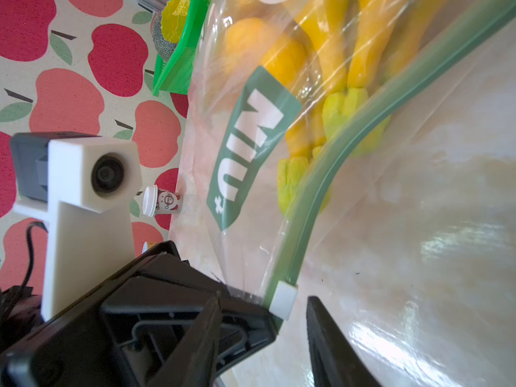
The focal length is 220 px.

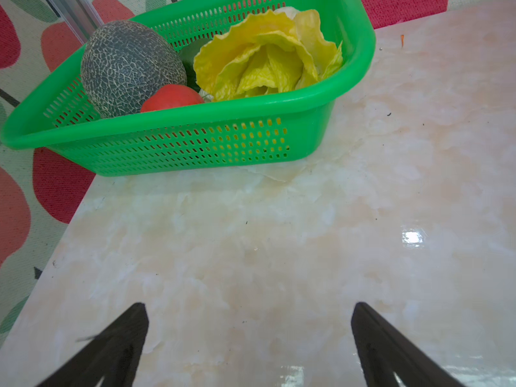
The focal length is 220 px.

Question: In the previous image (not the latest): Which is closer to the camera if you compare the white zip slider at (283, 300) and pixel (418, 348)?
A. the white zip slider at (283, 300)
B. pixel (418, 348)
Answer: A

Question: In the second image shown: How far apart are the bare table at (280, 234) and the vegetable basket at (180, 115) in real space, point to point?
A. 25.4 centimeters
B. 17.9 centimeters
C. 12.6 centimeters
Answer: C

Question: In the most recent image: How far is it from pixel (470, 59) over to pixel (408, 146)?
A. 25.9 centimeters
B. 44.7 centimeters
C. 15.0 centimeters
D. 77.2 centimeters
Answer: C

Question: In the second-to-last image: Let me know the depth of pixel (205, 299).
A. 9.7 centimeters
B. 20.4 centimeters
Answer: A

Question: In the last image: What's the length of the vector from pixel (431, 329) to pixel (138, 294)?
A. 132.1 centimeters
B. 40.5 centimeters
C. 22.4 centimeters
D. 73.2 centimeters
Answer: C

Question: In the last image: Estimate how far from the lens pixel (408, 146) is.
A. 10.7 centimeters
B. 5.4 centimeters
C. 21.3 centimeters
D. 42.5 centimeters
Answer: C

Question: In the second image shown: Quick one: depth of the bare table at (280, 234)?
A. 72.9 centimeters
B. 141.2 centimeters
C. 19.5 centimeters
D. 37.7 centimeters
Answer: C

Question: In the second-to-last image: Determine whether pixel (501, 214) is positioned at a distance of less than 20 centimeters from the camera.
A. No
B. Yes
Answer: B

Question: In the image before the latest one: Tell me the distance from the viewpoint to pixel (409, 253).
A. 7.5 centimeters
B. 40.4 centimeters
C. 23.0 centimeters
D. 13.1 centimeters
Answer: D

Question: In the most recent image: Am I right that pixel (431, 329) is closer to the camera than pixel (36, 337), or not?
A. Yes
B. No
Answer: A

